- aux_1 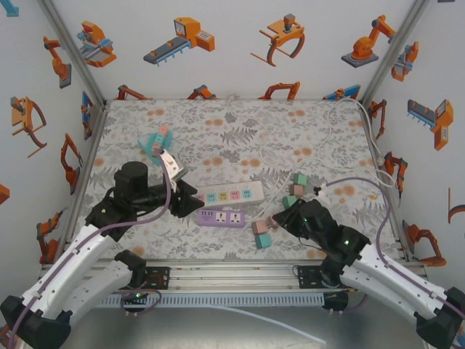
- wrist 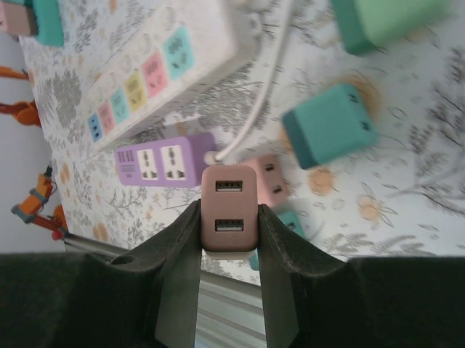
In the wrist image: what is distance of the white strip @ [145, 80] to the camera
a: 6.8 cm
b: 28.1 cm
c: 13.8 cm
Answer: b: 28.1 cm
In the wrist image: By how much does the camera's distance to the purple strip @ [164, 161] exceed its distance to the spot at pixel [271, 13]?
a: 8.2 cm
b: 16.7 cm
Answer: a: 8.2 cm
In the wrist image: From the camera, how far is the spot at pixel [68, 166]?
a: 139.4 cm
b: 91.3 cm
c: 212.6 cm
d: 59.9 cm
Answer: d: 59.9 cm
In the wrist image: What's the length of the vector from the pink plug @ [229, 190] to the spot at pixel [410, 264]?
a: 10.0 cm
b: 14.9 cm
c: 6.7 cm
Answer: a: 10.0 cm
